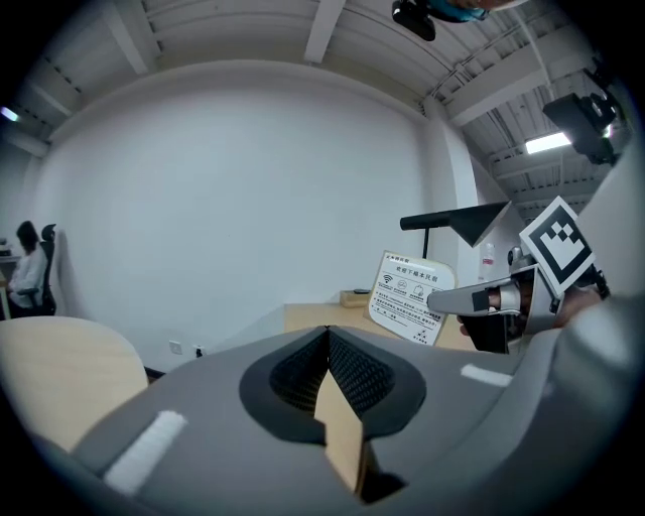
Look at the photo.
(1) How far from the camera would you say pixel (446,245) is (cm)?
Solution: Roughly 108.9 cm.
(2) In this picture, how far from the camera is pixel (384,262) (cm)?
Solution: Roughly 23.5 cm from the viewpoint.
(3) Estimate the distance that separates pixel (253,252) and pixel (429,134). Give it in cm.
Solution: About 198.6 cm.
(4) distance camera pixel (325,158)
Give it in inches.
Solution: 36.1 in from the camera.
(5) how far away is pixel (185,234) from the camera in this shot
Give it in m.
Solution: The depth is 0.710 m.
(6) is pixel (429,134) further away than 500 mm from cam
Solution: yes
